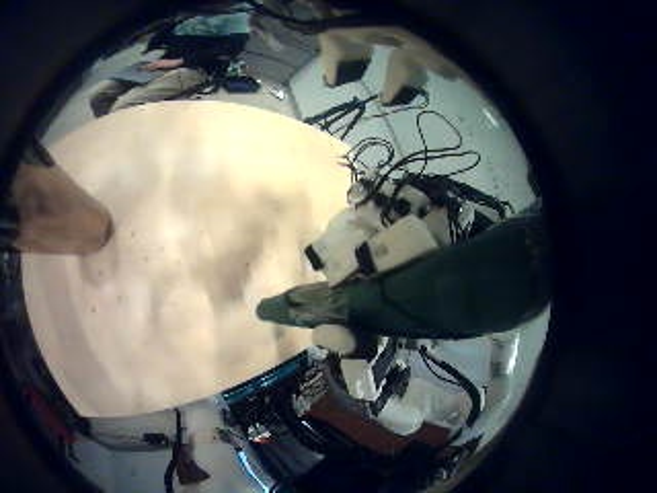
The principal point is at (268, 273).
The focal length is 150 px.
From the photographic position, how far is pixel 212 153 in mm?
281

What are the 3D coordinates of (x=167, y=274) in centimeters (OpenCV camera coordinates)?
(-20.0, 0.1, 26.1)

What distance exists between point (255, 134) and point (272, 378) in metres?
0.752

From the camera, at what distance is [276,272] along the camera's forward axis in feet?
1.264

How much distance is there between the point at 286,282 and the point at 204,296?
8.18 inches

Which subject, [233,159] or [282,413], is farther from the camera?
[282,413]

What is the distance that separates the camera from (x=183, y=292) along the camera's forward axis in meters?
0.279

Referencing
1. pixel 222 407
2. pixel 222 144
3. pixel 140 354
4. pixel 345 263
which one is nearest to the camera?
pixel 345 263

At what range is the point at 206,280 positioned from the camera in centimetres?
30.1

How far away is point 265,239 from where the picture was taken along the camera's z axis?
36.6 cm

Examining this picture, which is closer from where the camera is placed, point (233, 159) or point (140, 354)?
point (140, 354)

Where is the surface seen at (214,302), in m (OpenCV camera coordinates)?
(-0.120, 0.063, 0.312)

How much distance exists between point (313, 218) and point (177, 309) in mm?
429

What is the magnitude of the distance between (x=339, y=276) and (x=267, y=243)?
0.963 ft

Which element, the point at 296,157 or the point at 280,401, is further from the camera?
the point at 280,401

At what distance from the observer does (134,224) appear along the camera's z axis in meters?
0.221

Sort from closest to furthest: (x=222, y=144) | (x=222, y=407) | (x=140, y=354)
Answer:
(x=140, y=354)
(x=222, y=144)
(x=222, y=407)

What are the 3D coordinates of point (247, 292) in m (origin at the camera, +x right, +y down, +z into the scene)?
(-0.054, 0.044, 0.349)

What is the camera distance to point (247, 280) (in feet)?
1.140

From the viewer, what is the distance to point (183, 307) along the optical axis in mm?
279

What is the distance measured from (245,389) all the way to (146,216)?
0.527m

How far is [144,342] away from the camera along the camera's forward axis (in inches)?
9.33

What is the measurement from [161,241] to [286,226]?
11.63 inches
